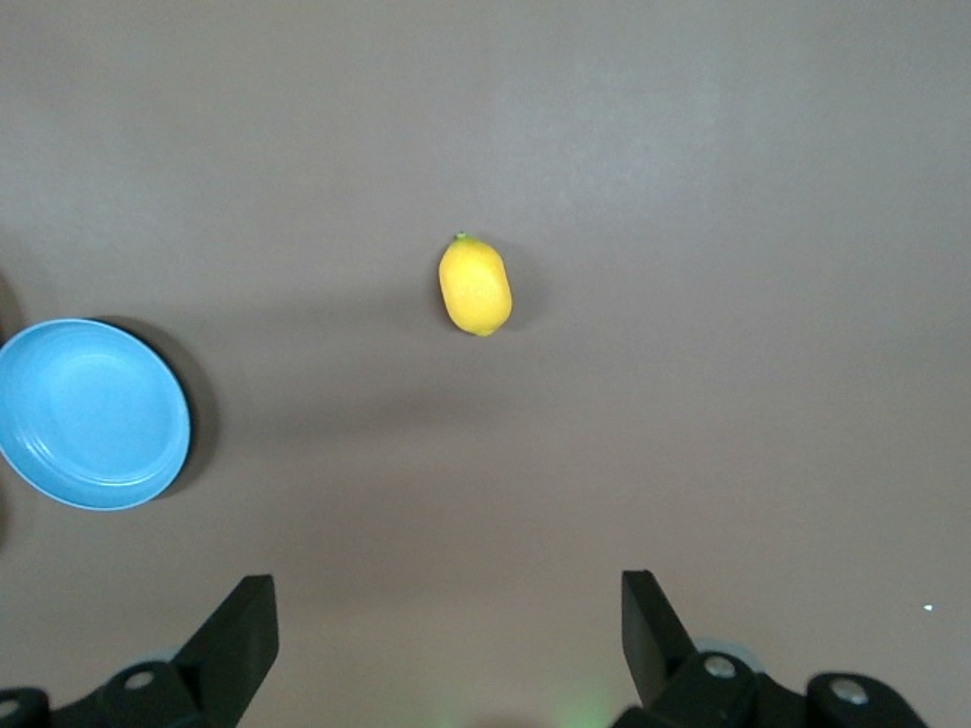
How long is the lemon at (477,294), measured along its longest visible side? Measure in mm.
93 millimeters

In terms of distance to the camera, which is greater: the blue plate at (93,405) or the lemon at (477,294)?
The blue plate

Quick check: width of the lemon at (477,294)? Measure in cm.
5.8 centimeters

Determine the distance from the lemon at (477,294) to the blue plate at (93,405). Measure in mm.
406 millimeters

